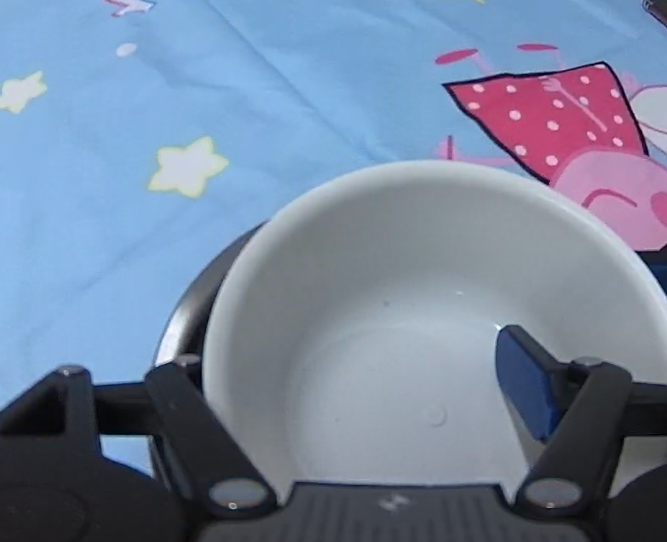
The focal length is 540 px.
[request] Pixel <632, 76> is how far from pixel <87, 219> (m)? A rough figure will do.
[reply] 0.34 meters.
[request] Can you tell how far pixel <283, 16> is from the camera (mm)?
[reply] 312 millimeters.
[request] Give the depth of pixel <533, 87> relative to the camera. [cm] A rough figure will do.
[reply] 29 centimeters.
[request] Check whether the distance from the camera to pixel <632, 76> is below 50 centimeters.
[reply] Yes.
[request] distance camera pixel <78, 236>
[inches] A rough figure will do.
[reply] 9 inches.
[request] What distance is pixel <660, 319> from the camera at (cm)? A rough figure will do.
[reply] 11 centimeters.
